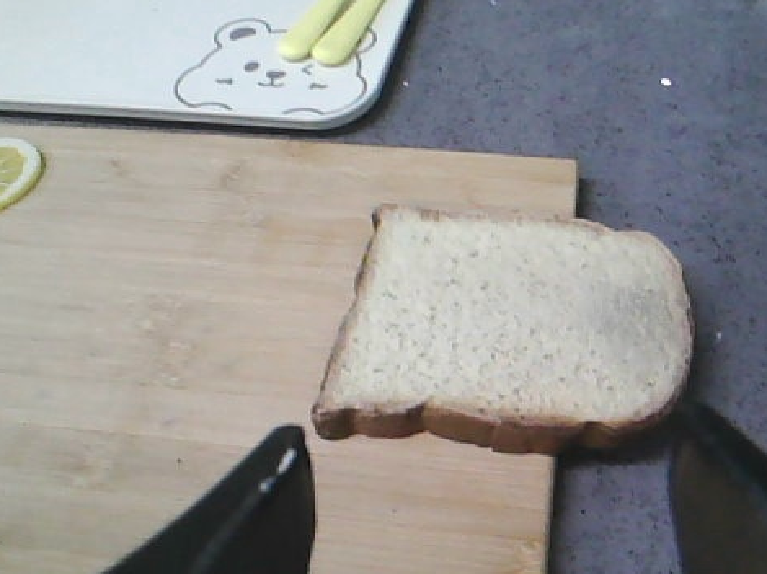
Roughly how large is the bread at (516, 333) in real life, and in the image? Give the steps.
True span ≈ 13.4 cm
Edges: (345, 320), (690, 347)
Span in pixels = √((690 − 345)² + (347 − 320)²) = 346 px
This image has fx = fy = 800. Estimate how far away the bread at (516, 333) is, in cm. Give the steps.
Depth = focal length × true span ÷ span in pixels = 800 × 13.4 ÷ 346 = 31.0 cm
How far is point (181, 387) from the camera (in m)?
0.322
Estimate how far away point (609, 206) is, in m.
0.405
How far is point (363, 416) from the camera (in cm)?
29.3
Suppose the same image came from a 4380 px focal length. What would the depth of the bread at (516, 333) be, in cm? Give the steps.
Depth = focal length × true span ÷ span in pixels = 4380 × 13.4 ÷ 346 = 169.6 cm
